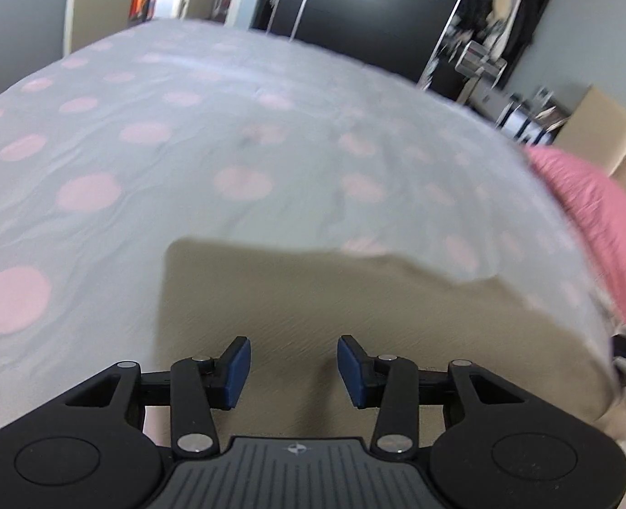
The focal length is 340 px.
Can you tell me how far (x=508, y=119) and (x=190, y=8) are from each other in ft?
10.29

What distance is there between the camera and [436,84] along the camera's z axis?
6.893ft

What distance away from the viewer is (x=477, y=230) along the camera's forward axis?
0.56m

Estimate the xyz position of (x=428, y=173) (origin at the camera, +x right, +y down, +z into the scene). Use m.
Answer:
(0.231, -0.162, 0.640)

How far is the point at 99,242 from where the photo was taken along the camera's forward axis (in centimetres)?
28.2

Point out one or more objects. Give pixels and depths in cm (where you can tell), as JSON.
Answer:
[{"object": "beige garment", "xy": [339, 323]}, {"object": "spotted bedspread", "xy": [111, 150], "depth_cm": 37.9}]

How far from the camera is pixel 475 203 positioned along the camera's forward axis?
0.63 meters

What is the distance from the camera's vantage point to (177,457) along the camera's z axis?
5.5cm

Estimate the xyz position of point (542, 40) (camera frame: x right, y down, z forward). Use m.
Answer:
(1.598, -1.469, 1.573)

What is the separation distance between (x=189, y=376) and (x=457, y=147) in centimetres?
92.6

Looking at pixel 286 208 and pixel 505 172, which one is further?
pixel 505 172

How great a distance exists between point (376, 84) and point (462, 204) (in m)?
0.61

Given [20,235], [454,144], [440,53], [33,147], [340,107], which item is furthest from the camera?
[440,53]

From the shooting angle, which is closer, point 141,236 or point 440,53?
point 141,236

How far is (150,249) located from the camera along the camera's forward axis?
300mm

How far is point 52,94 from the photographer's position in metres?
0.44

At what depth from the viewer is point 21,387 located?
16.6 cm

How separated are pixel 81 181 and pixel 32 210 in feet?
0.24
